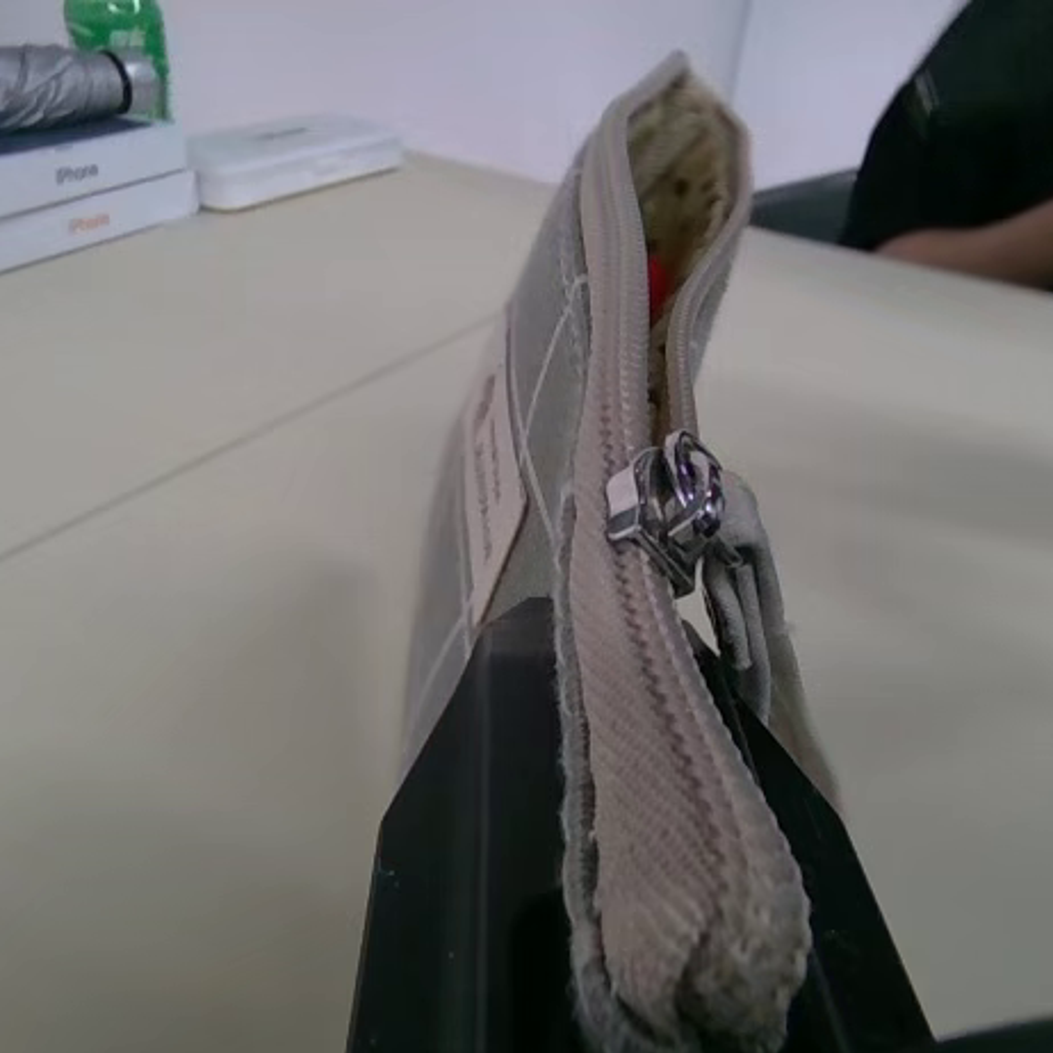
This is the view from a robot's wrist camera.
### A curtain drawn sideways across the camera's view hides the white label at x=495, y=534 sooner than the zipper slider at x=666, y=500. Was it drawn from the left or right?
left

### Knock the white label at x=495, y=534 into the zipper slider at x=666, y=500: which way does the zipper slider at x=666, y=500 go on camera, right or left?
right

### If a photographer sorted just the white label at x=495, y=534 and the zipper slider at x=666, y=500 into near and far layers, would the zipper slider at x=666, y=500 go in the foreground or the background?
the foreground

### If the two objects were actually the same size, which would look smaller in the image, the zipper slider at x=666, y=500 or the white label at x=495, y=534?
the white label

